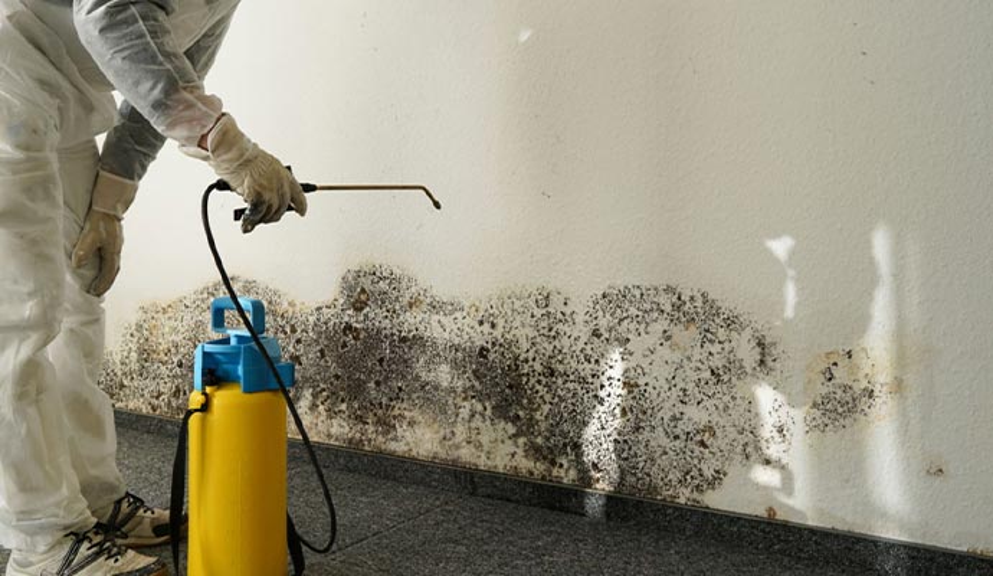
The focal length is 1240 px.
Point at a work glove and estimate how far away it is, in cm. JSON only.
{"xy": [104, 229], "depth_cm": 244.8}
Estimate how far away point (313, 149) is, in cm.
303.9
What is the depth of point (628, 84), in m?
2.607
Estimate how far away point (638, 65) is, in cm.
259.2
